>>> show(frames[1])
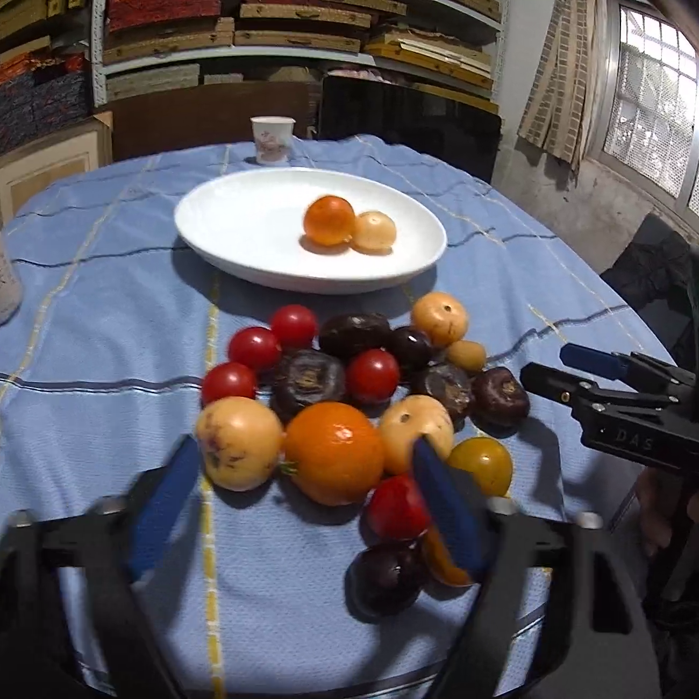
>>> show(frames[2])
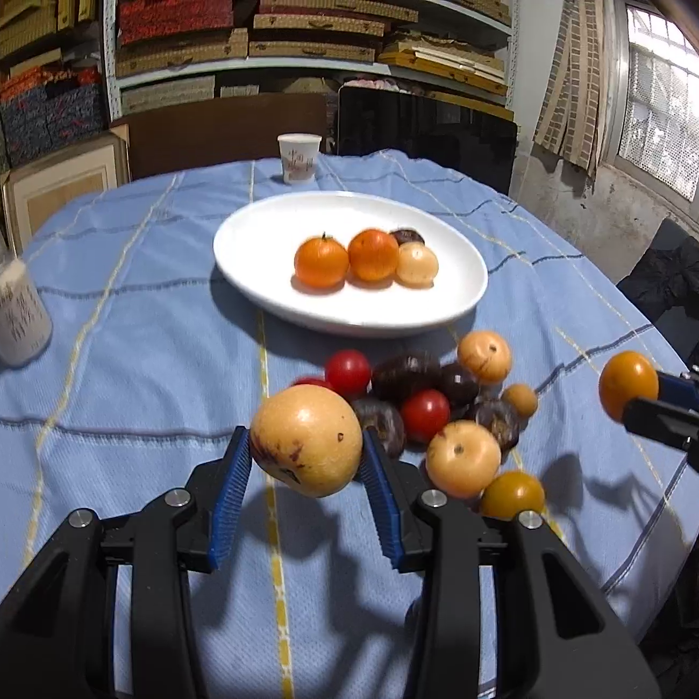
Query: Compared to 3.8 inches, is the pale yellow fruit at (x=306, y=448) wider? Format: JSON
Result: {"answer": false}
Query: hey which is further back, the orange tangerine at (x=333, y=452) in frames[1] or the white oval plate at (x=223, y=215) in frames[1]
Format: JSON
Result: {"answer": "white oval plate"}
